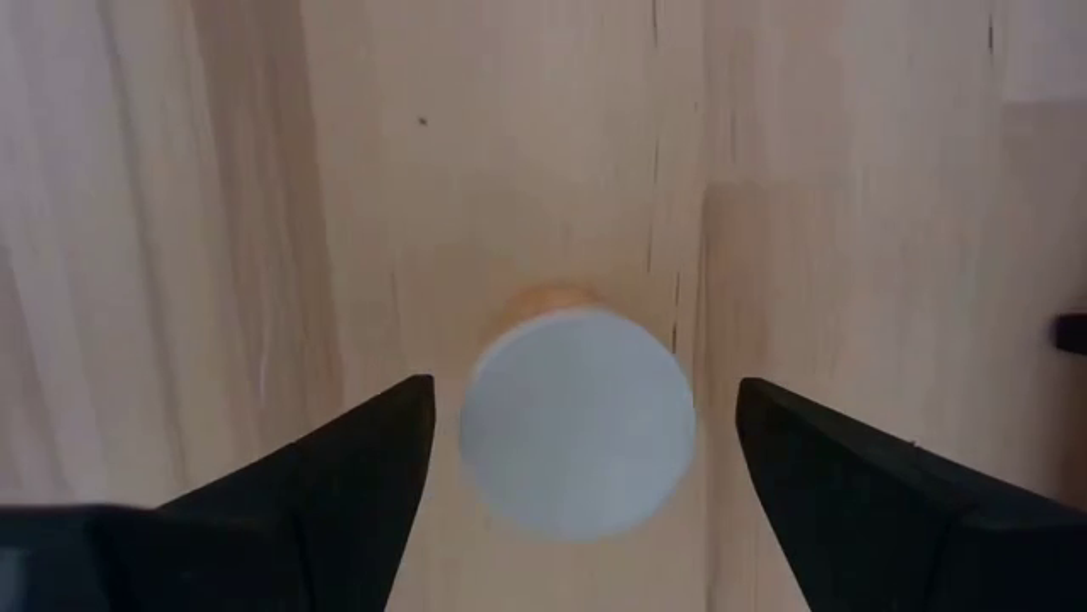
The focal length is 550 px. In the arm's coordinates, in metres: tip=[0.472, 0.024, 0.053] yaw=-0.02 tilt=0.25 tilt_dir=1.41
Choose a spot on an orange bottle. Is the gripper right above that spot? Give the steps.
Orange bottle: at (578, 425)
Going straight down, the gripper lands at: (597, 406)
Error right in the picture ≈ -0.004 m
Error up in the picture ≈ -0.004 m
Picture right, in the arm's axes = (cos(yaw), sin(yaw)) = (cos(-0.02), sin(-0.02)) = (1.000, -0.020)
Picture up, in the arm's axes = (-sin(yaw), cos(yaw)) = (0.020, 1.000)
Move = error right × picture right + error up × picture up = -0.004 × (1.000, -0.020) + (-0.004) × (0.020, 1.000) = (-0.004, -0.004) m
Goal = tip + move = (0.472, 0.024) + (-0.004, -0.004) = (0.468, 0.020) m
Distance to move = √((-0.004)² + (-0.004)²) = 0.006 m
Lined up (within 0.02 m)? 0.006 < 0.02, so yes
